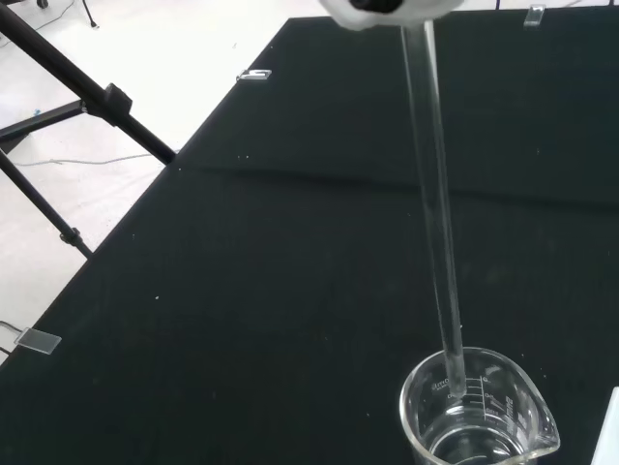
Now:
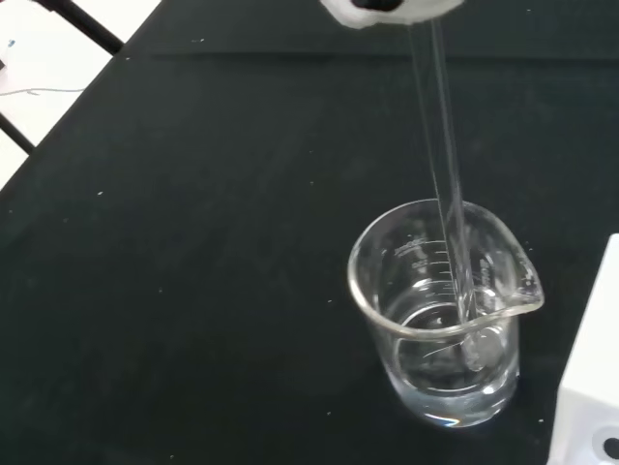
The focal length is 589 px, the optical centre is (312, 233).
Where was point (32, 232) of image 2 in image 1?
[96, 332]
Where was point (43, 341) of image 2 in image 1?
[109, 438]
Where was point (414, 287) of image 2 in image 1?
[447, 412]
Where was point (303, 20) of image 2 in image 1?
[337, 146]
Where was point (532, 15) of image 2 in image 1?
[540, 157]
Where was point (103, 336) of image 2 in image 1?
[164, 436]
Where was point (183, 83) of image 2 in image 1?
[231, 197]
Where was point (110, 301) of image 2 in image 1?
[170, 403]
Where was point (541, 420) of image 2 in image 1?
out of view
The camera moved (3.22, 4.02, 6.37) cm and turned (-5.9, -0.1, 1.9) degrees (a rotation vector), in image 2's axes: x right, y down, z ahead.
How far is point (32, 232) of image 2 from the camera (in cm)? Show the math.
Match in image 1: (96, 332)
Lens distortion: small
Without the rotation = (96, 332) rotated by (5.9, 0.1, -1.9) degrees = (102, 277)
Parallax in x = 102 - 32 = 70 px
Pixels from centre = 102 - 312 = -210 px
Depth = (focal length * move right - pixels from centre * move ahead) / parallax = (589 * 3.22 - (-210) * 6.37) / 70 = (1896.58 - (-1337.7)) / 70 = 3234.28 / 70 = 46.2 cm
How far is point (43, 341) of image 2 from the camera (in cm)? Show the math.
Match in image 1: (109, 438)
Lens distortion: small
Without the rotation = (109, 438) rotated by (5.9, 0.1, -1.9) degrees = (122, 378)
Parallax in x = 122 - 43 = 79 px
Pixels from centre = 122 - 312 = -190 px
Depth = (focal length * move right - pixels from centre * move ahead) / parallax = (589 * 3.22 - (-190) * 6.37) / 79 = (1896.58 - (-1210.3)) / 79 = 3106.88 / 79 = 39.3 cm
